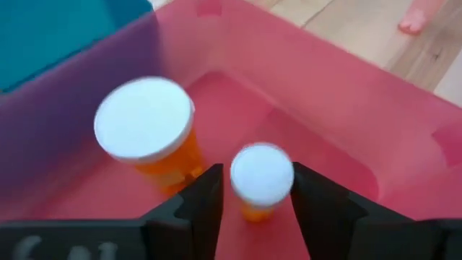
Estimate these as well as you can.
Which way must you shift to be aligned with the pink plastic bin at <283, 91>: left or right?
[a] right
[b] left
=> a
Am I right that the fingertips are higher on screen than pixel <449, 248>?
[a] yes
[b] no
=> a
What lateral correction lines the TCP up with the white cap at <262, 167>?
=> 2mm right
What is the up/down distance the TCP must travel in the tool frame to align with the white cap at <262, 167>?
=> 9mm up
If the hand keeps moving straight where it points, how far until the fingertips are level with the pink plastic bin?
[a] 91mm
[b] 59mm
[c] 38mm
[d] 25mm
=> a
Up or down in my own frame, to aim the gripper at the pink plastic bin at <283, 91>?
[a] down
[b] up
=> b
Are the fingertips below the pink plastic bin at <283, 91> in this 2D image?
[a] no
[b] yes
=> b
